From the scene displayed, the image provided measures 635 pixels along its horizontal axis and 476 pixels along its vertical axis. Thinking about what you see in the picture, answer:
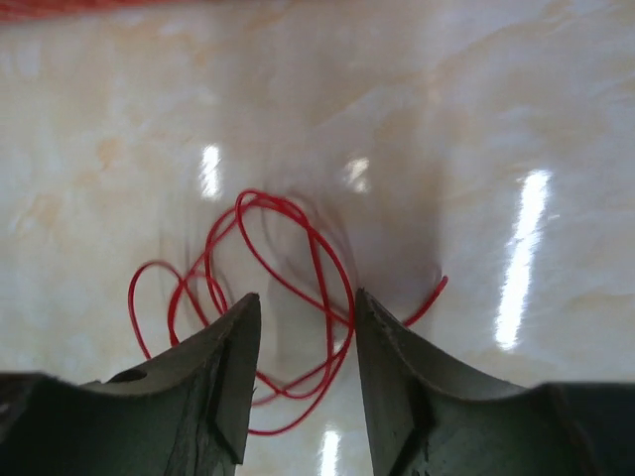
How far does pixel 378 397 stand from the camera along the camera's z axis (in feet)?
0.29

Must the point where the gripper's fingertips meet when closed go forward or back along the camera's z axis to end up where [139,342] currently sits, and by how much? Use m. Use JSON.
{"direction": "forward", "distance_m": 0.036}

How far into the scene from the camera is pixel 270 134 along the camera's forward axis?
0.15 m

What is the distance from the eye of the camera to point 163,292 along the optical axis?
0.579 ft

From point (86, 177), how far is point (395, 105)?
0.456 feet

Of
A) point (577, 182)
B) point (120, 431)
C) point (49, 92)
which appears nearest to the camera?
point (120, 431)

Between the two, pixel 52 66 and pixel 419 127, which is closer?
pixel 419 127

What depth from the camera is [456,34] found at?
0.413 ft

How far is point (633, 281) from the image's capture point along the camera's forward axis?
12.7 cm

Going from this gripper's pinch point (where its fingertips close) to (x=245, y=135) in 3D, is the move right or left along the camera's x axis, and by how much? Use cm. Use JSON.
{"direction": "left", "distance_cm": 2.4}

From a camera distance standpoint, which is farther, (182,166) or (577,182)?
(182,166)

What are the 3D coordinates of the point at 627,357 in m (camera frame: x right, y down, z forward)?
(0.106, 0.040, 0.132)

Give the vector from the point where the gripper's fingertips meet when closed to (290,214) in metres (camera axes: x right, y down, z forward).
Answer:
(-0.007, -0.031, 0.004)

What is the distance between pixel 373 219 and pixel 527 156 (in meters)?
0.06

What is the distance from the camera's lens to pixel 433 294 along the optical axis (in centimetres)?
14.5

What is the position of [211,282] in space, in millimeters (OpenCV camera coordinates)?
(-46, 18, 169)

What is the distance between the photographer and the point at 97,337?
19.2 cm

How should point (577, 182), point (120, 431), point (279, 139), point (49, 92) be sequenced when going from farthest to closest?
point (49, 92)
point (279, 139)
point (577, 182)
point (120, 431)

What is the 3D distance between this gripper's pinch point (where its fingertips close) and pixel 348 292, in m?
0.02

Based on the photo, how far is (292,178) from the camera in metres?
0.15

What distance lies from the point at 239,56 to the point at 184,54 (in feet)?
0.08

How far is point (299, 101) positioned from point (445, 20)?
0.183 feet

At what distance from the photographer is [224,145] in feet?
0.51

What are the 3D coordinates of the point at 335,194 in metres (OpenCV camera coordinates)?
(0.007, -0.017, 0.147)
